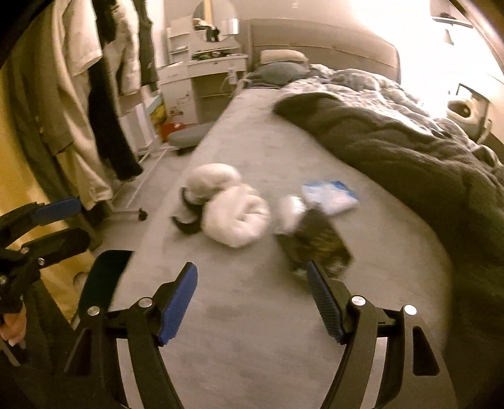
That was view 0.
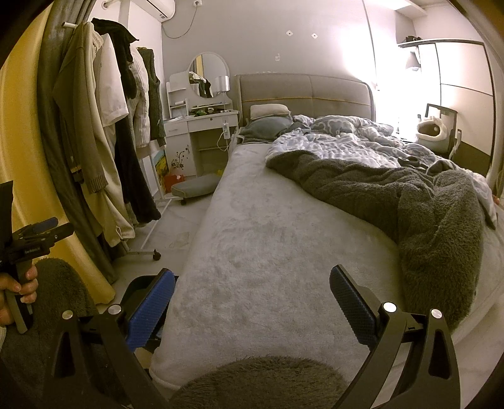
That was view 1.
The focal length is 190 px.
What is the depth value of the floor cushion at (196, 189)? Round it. 153 centimetres
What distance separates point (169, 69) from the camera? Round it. 154 centimetres
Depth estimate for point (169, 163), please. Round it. 179 centimetres
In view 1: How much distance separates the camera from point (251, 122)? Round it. 149 centimetres
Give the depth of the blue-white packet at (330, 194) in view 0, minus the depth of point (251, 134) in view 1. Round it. -109 centimetres
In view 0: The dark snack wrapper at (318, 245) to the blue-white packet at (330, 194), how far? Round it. 10 centimetres
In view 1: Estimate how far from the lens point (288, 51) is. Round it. 150 centimetres
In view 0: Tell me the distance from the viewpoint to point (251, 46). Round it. 117 centimetres
